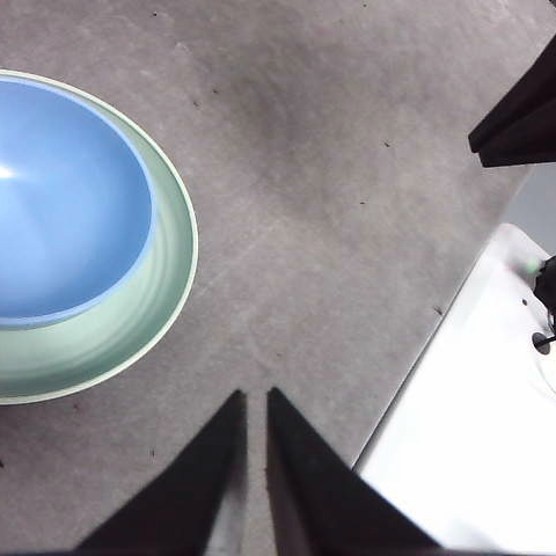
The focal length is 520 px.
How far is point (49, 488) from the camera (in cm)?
26.0
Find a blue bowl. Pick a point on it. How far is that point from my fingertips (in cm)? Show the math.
Where the fingertips would meet: pixel (261, 405), depth ≈ 12.3 cm
Blue bowl: pixel (19, 213), depth ≈ 29.1 cm
Forward = object depth - fingertip depth = 29.1 - 12.3 = 16.8 cm
Right of the fingertips ≈ -13.2 cm
Down from the fingertips ≈ -6.5 cm
Distance = sqrt(forward^2 + right^2 + down^2) = sqrt(16.8^2 + (-13.2)^2 + (-6.5)^2) = 22.3 cm
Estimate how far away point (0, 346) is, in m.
0.251
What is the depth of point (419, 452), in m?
0.359
